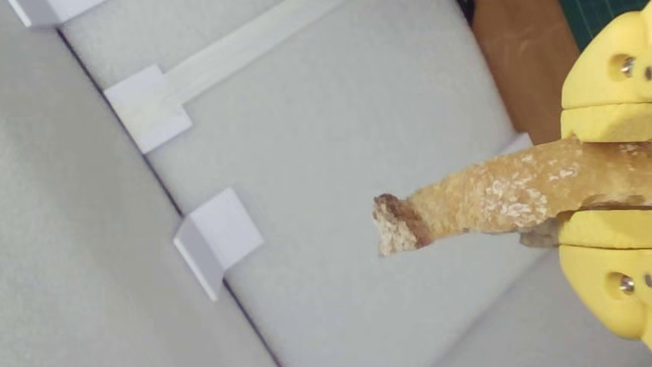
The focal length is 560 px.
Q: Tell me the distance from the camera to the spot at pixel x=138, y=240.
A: 481 millimetres
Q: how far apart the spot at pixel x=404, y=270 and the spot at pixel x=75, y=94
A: 429 millimetres
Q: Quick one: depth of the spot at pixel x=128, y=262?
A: 461 millimetres
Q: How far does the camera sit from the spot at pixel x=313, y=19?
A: 636 millimetres
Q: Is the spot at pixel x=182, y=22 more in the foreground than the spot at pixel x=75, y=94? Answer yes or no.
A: no
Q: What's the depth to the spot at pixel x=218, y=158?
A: 582 millimetres
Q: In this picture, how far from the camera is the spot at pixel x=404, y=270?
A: 700 millimetres
